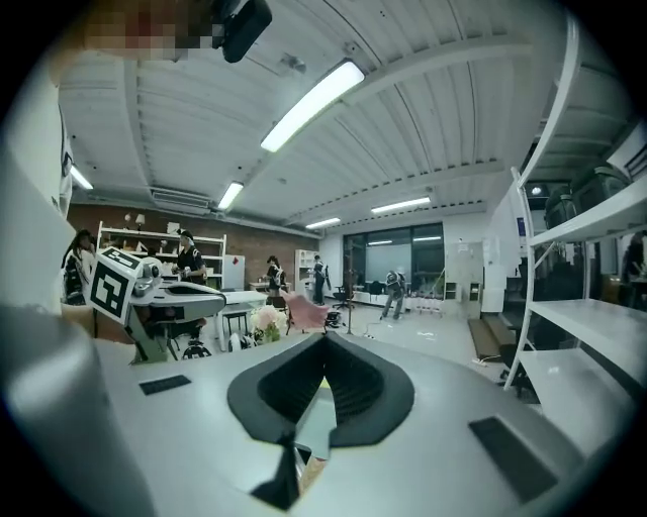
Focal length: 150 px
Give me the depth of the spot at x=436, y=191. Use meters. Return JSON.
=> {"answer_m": 2.730}
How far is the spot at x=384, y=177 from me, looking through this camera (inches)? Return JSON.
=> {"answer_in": 98.8}
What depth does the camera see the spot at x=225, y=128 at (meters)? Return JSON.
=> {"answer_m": 1.345}
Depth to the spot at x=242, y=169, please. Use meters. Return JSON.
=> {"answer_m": 2.221}
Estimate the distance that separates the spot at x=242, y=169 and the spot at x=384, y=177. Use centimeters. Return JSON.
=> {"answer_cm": 251.9}
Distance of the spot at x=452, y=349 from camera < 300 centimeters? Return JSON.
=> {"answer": true}
